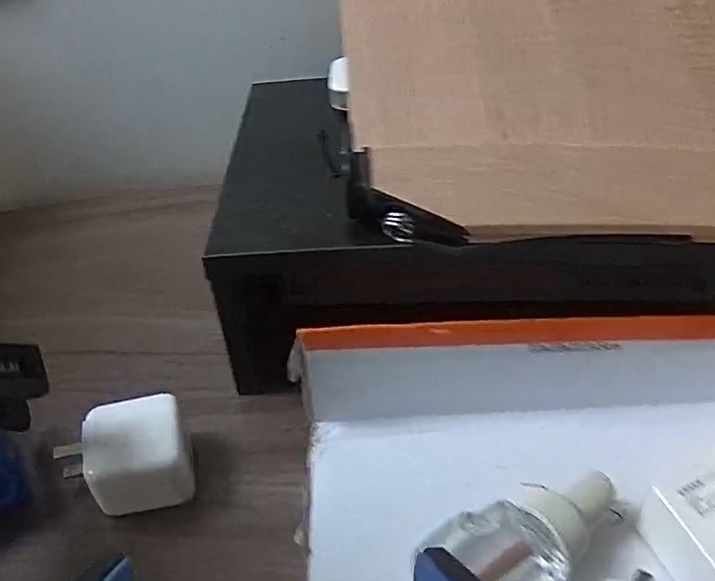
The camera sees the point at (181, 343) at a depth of 0.337 metres.
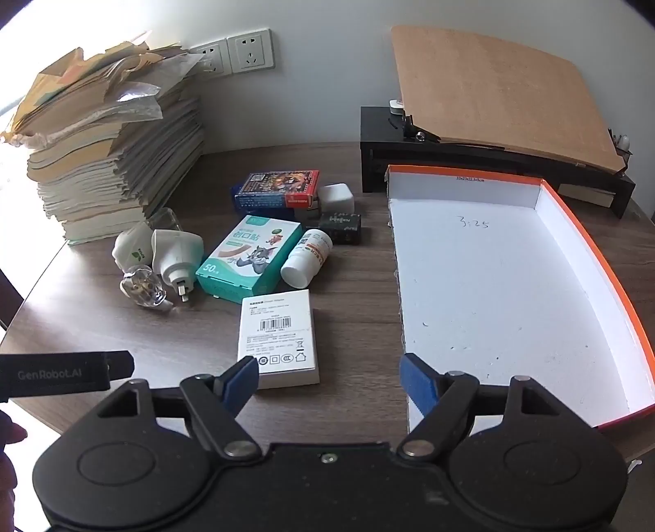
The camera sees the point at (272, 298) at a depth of 0.251 metres.
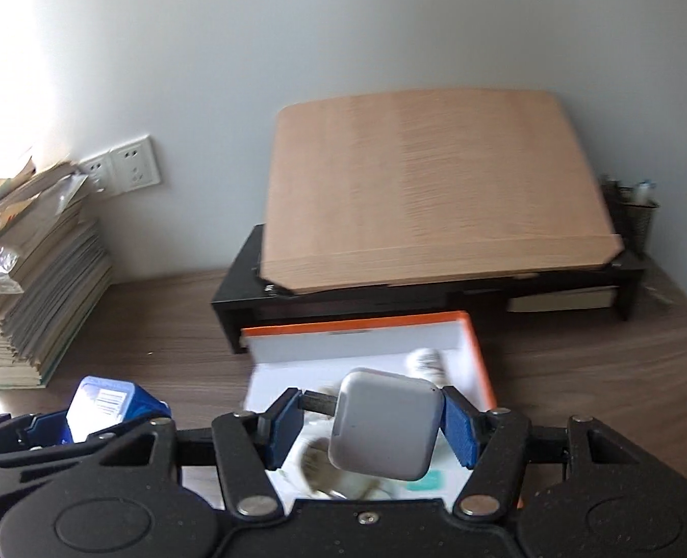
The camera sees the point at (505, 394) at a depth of 0.323 metres.
